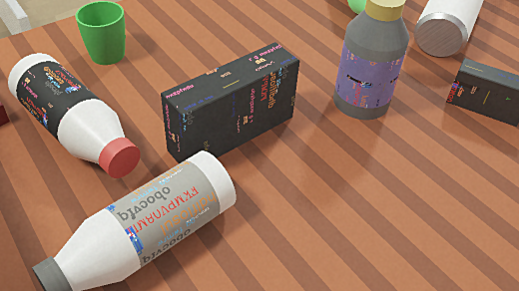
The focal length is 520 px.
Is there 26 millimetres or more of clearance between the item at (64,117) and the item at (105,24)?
yes
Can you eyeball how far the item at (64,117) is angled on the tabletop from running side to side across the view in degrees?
44
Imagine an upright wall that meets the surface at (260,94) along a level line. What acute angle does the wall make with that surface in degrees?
0
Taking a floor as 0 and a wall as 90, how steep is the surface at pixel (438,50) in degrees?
89
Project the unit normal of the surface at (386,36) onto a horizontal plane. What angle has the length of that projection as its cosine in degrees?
31
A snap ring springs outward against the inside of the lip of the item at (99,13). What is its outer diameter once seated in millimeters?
42
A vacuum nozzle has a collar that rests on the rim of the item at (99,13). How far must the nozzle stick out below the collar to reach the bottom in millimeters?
44
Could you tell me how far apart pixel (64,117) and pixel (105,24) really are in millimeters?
159
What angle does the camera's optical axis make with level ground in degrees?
47
